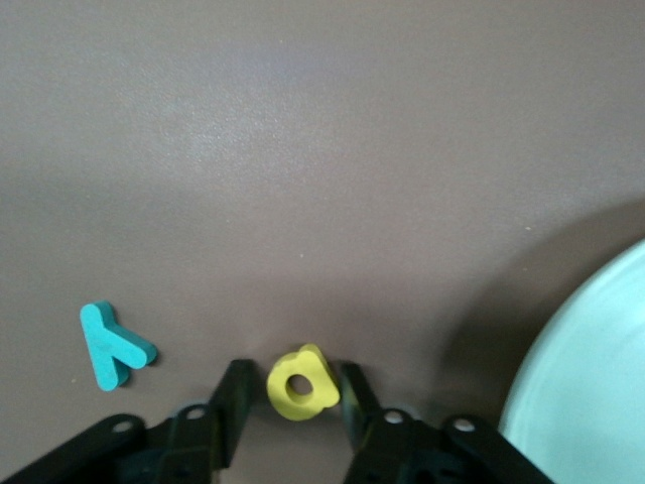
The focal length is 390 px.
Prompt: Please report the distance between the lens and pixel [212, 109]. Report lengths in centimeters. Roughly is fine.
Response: 15 cm

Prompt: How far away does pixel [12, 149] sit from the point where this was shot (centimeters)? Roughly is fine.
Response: 16 cm

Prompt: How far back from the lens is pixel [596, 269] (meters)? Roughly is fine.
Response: 0.15 m

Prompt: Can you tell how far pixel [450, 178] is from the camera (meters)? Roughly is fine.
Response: 0.15 m

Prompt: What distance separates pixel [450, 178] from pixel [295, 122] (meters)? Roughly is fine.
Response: 0.06 m

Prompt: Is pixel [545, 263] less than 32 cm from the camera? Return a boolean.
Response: true

